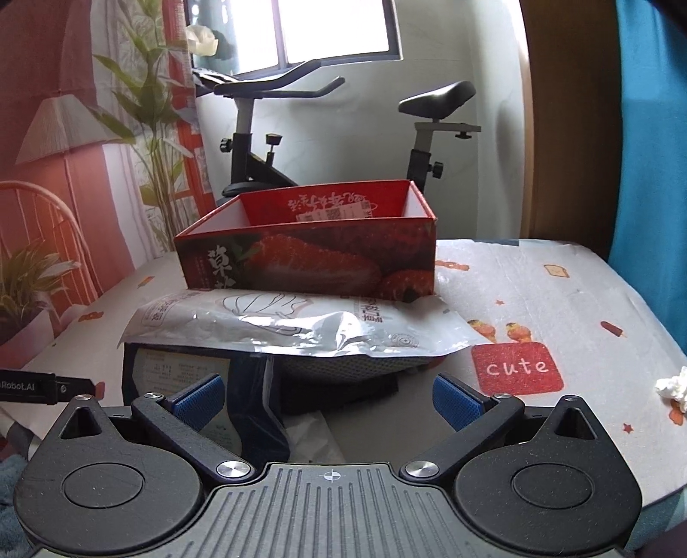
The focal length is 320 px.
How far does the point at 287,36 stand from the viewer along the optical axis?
3.506 feet

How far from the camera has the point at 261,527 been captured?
0.042 m

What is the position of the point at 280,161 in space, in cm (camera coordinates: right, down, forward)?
(-20.1, -58.6, 125.5)

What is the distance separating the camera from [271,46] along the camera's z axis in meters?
1.111

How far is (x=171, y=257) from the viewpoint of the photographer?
0.694 metres

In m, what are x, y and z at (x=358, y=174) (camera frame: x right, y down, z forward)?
(0.122, -0.501, 1.212)

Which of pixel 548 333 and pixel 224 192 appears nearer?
pixel 548 333

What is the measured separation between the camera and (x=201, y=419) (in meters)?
0.107

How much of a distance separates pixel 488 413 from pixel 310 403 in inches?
7.91

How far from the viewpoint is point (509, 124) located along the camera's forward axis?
657 mm

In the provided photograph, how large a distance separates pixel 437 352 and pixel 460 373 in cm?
11.0

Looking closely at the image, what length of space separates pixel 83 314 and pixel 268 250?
1.454 feet

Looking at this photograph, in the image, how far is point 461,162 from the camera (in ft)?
3.605

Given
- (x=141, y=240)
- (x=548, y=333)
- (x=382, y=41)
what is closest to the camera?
(x=548, y=333)

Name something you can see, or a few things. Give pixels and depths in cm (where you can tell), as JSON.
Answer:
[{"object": "exercise bike", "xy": [242, 154], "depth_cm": 98.2}, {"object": "dark blue packet", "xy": [184, 377]}, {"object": "red strawberry box", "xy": [309, 253], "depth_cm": 34.3}, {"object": "blue curtain", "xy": [653, 129]}, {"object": "crumpled white tissue", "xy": [674, 383]}, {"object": "white plastic pouch", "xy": [300, 331], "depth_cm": 22.7}]

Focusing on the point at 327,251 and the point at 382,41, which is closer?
the point at 327,251

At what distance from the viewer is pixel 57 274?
440mm

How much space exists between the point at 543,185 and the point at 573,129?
157 mm
